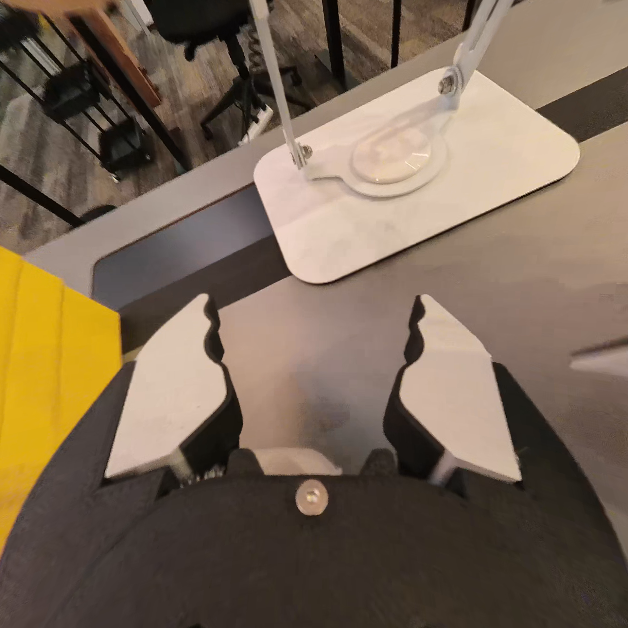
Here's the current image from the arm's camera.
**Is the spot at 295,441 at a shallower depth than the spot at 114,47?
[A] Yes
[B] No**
A

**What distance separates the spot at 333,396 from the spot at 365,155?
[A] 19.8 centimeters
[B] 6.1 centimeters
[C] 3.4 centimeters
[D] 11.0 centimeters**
A

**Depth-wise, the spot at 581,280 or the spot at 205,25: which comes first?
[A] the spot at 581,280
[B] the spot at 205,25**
A

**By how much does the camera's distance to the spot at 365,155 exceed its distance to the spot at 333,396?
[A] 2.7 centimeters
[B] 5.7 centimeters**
B

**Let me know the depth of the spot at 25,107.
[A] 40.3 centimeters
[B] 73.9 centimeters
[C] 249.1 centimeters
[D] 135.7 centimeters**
C

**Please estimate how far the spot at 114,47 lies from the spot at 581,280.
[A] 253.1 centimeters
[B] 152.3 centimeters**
A

